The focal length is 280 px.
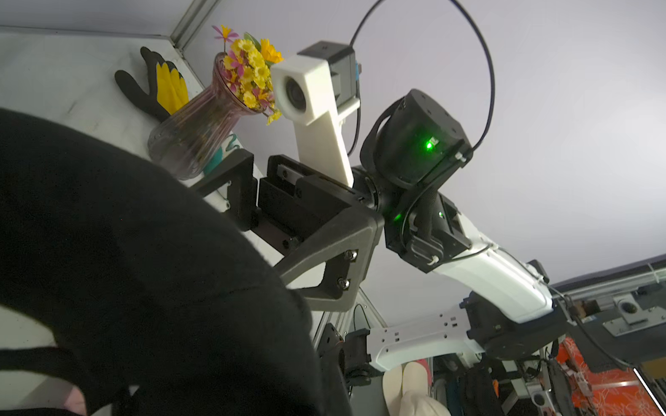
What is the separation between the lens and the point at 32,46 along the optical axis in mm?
416

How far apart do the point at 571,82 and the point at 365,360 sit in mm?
630

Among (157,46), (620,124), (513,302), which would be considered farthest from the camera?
(157,46)

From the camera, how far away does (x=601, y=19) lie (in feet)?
1.71

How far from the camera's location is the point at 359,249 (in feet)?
0.59

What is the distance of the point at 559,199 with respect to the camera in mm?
657

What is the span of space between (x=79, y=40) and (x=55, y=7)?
0.05 m

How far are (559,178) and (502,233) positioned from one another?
16.2 centimetres

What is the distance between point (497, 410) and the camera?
1.18m

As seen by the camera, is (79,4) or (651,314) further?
(651,314)

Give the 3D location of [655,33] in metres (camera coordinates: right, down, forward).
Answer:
(0.542, -0.274, 0.511)

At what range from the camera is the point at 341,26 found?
62.2cm

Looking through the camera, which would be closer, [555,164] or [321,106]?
[321,106]

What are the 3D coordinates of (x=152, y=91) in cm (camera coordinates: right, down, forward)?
(-34.4, -20.7, 53.5)

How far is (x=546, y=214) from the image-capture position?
26.66 inches

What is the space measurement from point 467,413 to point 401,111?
55.58 inches

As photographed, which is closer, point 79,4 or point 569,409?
point 79,4

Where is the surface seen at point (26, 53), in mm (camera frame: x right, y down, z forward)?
(-446, -211, 404)

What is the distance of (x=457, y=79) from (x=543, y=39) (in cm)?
15.1

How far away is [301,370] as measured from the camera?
0.08 metres

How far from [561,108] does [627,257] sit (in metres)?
0.38

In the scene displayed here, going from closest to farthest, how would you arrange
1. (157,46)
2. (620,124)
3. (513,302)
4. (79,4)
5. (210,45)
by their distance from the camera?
(513,302), (79,4), (620,124), (157,46), (210,45)

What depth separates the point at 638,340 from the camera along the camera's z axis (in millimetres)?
645
